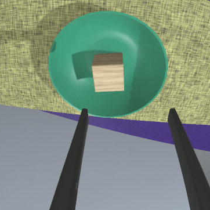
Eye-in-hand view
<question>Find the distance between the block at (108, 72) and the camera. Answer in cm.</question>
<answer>25.6</answer>
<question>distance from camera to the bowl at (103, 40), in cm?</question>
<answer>27.1</answer>
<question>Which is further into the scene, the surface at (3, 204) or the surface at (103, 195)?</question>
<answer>surface at (103, 195)</answer>
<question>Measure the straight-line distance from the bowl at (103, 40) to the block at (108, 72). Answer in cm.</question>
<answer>5.7</answer>
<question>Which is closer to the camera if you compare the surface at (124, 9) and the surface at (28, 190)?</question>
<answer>surface at (124, 9)</answer>
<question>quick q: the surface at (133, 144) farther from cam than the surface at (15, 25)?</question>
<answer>yes</answer>
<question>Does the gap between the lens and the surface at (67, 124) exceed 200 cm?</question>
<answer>no</answer>
